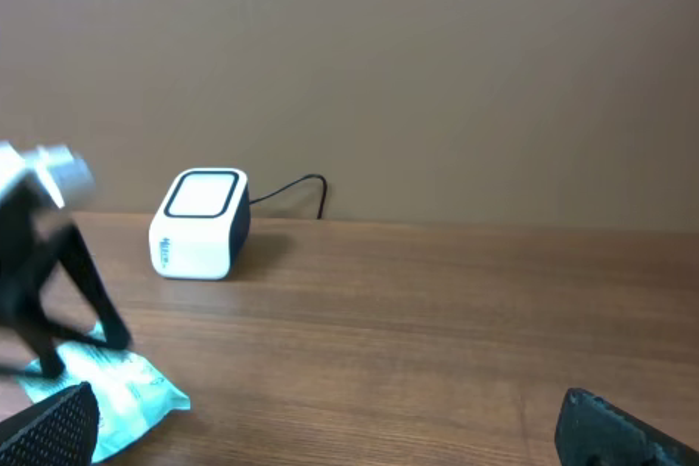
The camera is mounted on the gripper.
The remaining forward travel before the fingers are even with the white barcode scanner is 38 cm.
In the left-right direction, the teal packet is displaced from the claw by 12 cm left.
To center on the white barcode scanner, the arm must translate left.
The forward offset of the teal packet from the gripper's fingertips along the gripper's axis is 16 cm.
